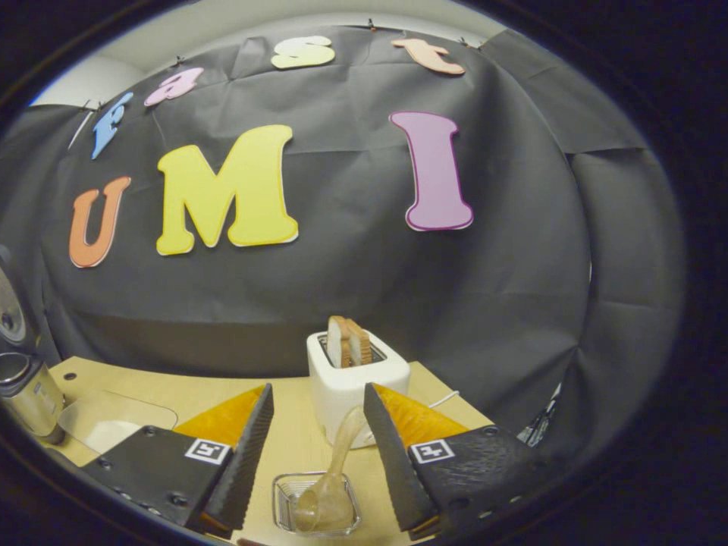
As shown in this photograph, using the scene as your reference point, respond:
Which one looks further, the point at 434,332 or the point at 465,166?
the point at 434,332

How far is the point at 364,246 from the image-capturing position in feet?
1.52

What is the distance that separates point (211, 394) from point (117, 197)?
2.184ft

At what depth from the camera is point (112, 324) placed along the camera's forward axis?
400 mm

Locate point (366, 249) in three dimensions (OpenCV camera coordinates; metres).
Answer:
(0.006, -0.051, 0.464)

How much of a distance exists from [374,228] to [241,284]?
0.29 m

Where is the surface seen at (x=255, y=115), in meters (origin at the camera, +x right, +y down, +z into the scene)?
(-0.225, -0.435, 0.439)

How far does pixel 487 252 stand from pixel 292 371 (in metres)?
0.53

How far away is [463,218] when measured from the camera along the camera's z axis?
461mm

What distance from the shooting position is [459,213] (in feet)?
1.50

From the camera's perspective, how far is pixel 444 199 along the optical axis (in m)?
0.45

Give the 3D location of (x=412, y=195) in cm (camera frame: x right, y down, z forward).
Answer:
(9.7, -16.6, 44.8)

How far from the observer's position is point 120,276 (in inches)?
15.94

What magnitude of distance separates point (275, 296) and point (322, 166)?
1.001ft

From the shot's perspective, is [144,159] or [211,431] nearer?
[211,431]

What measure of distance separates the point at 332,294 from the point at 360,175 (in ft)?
0.87

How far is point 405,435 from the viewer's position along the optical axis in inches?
3.14

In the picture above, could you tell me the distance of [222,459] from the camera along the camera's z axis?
47 mm

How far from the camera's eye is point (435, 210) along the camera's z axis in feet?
1.49

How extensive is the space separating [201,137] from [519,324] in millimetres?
916

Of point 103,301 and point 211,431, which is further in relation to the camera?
point 103,301
